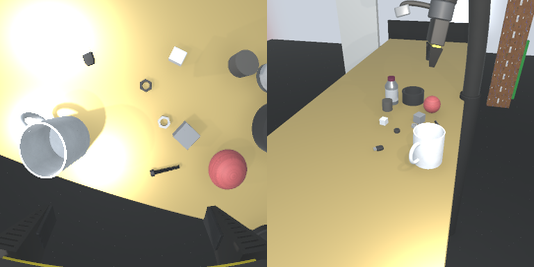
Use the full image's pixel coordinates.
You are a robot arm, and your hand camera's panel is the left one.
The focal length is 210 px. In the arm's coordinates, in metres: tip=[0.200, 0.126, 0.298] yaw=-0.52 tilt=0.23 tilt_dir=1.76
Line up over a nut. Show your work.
Nut: at (164, 126)
Where the gripper would land: (151, 144)
Error right in the image ≈ 0.021 m
Error up in the image ≈ 0.033 m
Image right, in the arm's axes = (cos(yaw), sin(yaw)) = (cos(-0.52), sin(-0.52)) = (0.868, -0.497)
Image up, in the arm's axes = (-sin(yaw), cos(yaw)) = (0.497, 0.868)
Move = error right × image right + error up × image up = 0.021 × (0.868, -0.497) + 0.033 × (0.497, 0.868) = (0.035, 0.018) m
Goal = tip + move = (0.200, 0.126) + (0.035, 0.018) = (0.235, 0.144) m
Length of the move = √(0.035² + 0.018²) = 0.039 m
Lined up already (within 0.02 m)? 0.039 ≥ 0.02, so no
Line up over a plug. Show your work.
Plug: at (88, 57)
Where the gripper would land: (151, 144)
Error right in the image ≈ -0.110 m
Error up in the image ≈ 0.152 m
Image right, in the arm's axes = (cos(yaw), sin(yaw)) = (cos(-0.52), sin(-0.52)) = (0.868, -0.497)
Image up, in the arm's axes = (-sin(yaw), cos(yaw)) = (0.497, 0.868)
Move = error right × image right + error up × image up = -0.110 × (0.868, -0.497) + 0.152 × (0.497, 0.868) = (-0.020, 0.187) m
Goal = tip + move = (0.200, 0.126) + (-0.020, 0.187) = (0.180, 0.313) m
Length of the move = √((-0.020)² + 0.187²) = 0.188 m
Lined up already (within 0.02 m)? 0.188 ≥ 0.02, so no
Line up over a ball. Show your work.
Ball: at (227, 168)
Where the gripper would land: (151, 144)
Error right in the image ≈ 0.122 m
Error up in the image ≈ -0.019 m
Image right, in the arm's axes = (cos(yaw), sin(yaw)) = (cos(-0.52), sin(-0.52)) = (0.868, -0.497)
Image up, in the arm's axes = (-sin(yaw), cos(yaw)) = (0.497, 0.868)
Move = error right × image right + error up × image up = 0.122 × (0.868, -0.497) + (-0.019) × (0.497, 0.868) = (0.096, -0.077) m
Goal = tip + move = (0.200, 0.126) + (0.096, -0.077) = (0.296, 0.049) m
Length of the move = √(0.096² + (-0.077)²) = 0.123 m
Lined up already (within 0.02 m)? 0.123 ≥ 0.02, so no
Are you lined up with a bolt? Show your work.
Bolt: at (162, 170)
Where the gripper would land: (151, 144)
Error right in the image ≈ 0.024 m
Error up in the image ≈ -0.045 m
Image right, in the arm's axes = (cos(yaw), sin(yaw)) = (cos(-0.52), sin(-0.52)) = (0.868, -0.497)
Image up, in the arm's axes = (-sin(yaw), cos(yaw)) = (0.497, 0.868)
Move = error right × image right + error up × image up = 0.024 × (0.868, -0.497) + (-0.045) × (0.497, 0.868) = (-0.002, -0.051) m
Goal = tip + move = (0.200, 0.126) + (-0.002, -0.051) = (0.198, 0.075) m
Length of the move = √((-0.002)² + (-0.051)²) = 0.051 m
Lined up (within 0.02 m)? 0.051 ≥ 0.02, so no
